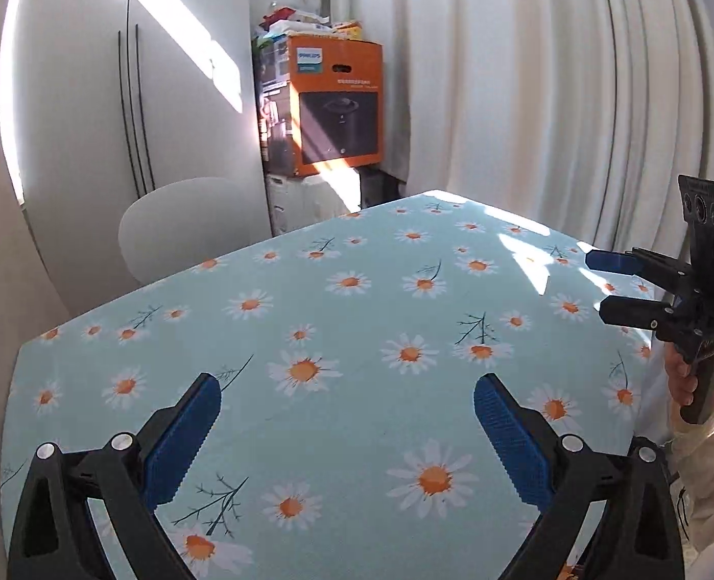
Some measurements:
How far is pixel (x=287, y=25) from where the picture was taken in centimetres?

83.3 cm

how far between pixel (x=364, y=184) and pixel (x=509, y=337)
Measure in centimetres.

115.3 cm

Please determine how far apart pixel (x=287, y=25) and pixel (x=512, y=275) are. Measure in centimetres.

114.4 cm

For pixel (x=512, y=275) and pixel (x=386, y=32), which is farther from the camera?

pixel (x=386, y=32)

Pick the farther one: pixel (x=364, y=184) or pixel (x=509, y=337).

pixel (x=364, y=184)

